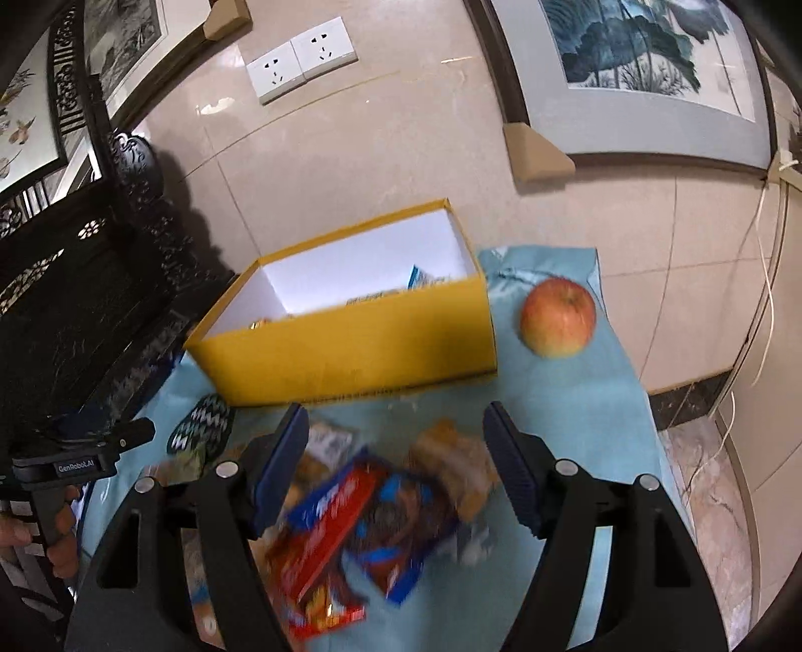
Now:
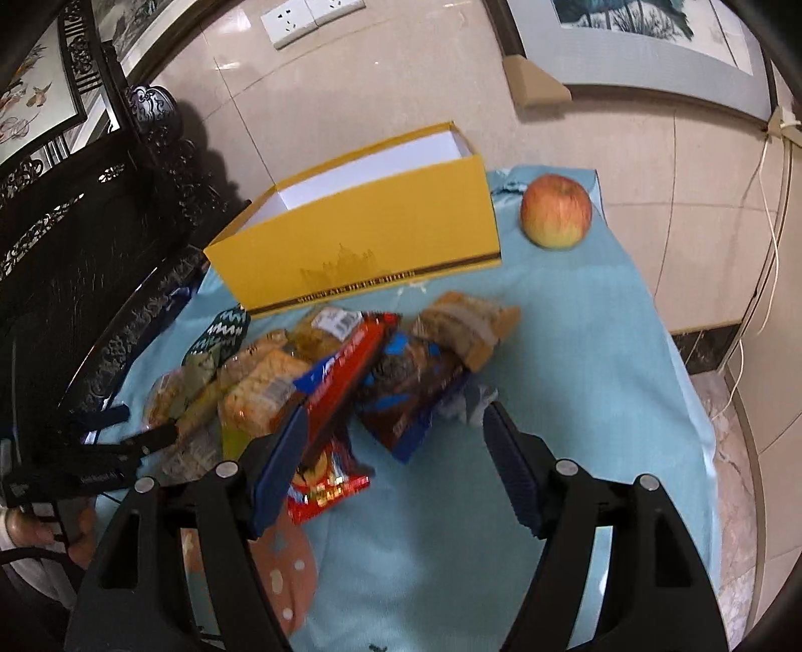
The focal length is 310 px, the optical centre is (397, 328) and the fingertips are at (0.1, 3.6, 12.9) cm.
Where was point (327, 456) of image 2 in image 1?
[325, 590]
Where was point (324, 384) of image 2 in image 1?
[318, 531]
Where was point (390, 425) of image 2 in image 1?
[384, 573]
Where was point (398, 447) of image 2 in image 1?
[392, 591]
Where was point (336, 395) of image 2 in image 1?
[330, 546]
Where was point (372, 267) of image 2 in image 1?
[361, 382]
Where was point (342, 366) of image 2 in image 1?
[334, 518]
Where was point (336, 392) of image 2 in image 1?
[330, 544]
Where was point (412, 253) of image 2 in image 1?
[404, 371]
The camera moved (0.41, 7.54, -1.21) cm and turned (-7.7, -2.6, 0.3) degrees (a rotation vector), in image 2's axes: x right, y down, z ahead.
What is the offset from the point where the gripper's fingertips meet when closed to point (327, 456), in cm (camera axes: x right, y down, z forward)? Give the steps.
In image 1: (325, 590)
Lens distortion: too large to triangulate
Depth by eye ≈ 18.6 cm
Right of the camera ≈ -4.5 cm
Down from the camera ≈ 8.4 cm
Offset = (right, down, depth) - fingertips = (-4.5, 8.4, 18.6) - (0.1, 3.6, 12.9) = (-4.6, 4.8, 5.7) cm
Between the fingers? no
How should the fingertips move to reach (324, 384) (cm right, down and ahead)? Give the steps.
In image 1: (318, 531)
Lens distortion: too large to triangulate
Depth by eye ≈ 19.8 cm
Right of the camera ≈ -4.8 cm
Down from the camera ≈ 3.7 cm
Offset = (right, down, depth) - fingertips = (-4.8, 3.7, 19.8) - (0.1, 3.6, 12.9) = (-4.9, 0.1, 6.9) cm
Between the fingers? no
